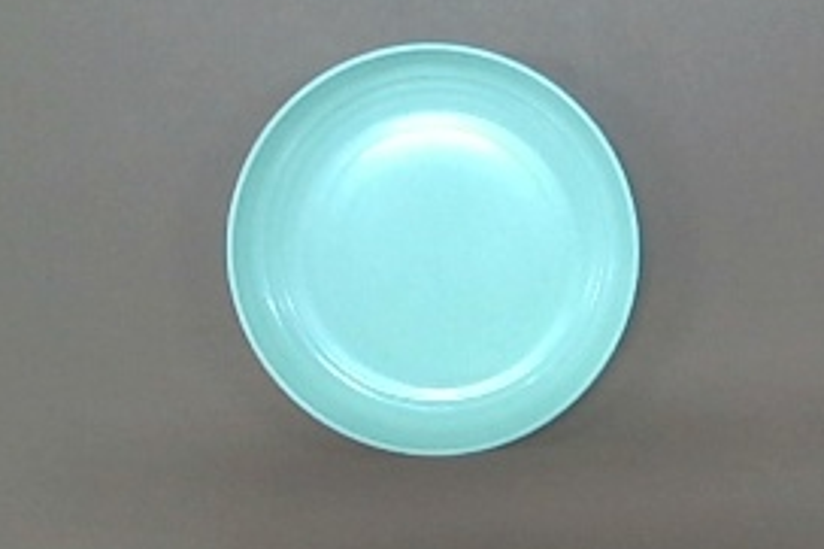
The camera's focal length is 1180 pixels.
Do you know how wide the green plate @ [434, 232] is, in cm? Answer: 19.6 centimeters.
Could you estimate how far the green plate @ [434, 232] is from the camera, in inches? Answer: 22.9 inches.
